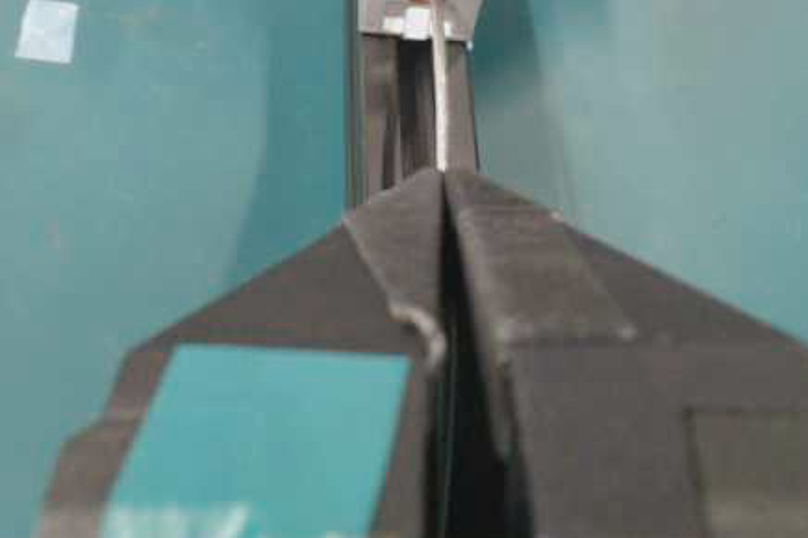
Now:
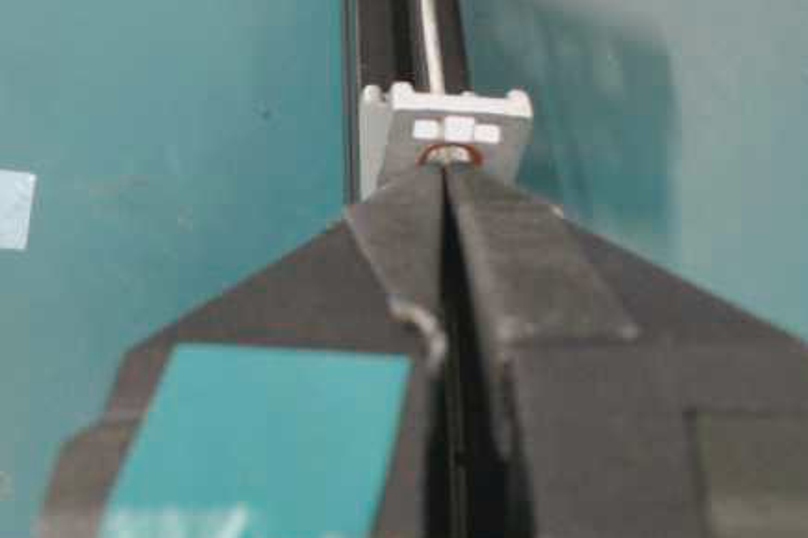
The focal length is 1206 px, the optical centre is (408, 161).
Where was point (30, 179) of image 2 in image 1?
[73, 8]
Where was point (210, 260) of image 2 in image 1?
[226, 75]
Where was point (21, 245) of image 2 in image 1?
[66, 59]
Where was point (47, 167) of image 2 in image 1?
[87, 1]
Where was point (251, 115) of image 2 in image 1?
out of view
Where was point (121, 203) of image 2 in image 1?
[149, 28]
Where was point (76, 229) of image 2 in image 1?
[112, 47]
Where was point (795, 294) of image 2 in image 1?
[729, 118]
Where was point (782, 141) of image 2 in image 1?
[725, 0]
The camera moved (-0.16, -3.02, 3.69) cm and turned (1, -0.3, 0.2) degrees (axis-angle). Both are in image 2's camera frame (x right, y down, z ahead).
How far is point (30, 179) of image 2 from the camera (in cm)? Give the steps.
Same point in image 1: (73, 8)
Lens distortion: small
Corrected for the turn = (73, 8) rotated by (-1, 0.3, -0.2) degrees = (80, 31)
Shift in y = 31 − 179 = -148 px
Pixels from centre = 31 − 161 = -130 px
Depth = (focal length × move down − pixels from centre × move ahead) ÷ shift = (1206 × (-3.02) − (-130) × 3.69) ÷ (-148) = (-3642.12 − (-479.7)) ÷ (-148) = -3162.42 ÷ (-148) = 21.4 cm
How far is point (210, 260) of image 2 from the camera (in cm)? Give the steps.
Same point in image 1: (226, 75)
Lens distortion: small
Corrected for the turn = (226, 75) rotated by (-1, 0.3, -0.2) degrees = (232, 97)
Shift in y = 97 − 260 = -163 px
Pixels from centre = 97 − 161 = -64 px
Depth = (focal length × move down − pixels from centre × move ahead) ÷ shift = (1206 × (-3.02) − (-64) × 3.69) ÷ (-163) = (-3642.12 − (-236.16)) ÷ (-163) = -3405.96 ÷ (-163) = 20.9 cm
